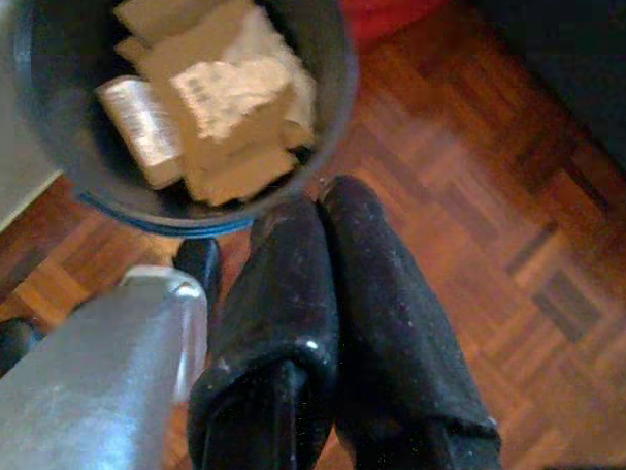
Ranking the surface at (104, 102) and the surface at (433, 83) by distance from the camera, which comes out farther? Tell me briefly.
the surface at (433, 83)
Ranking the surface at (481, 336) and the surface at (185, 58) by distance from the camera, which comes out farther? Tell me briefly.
the surface at (481, 336)
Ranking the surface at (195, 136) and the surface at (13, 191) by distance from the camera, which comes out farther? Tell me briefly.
the surface at (13, 191)
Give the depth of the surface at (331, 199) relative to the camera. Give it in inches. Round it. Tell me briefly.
The depth is 3 inches.
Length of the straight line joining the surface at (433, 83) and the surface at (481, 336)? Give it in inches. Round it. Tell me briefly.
About 19 inches apart.
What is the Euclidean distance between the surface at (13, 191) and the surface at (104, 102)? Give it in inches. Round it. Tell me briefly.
That's roughly 9 inches.
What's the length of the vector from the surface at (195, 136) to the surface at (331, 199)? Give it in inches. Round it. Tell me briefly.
approx 14 inches
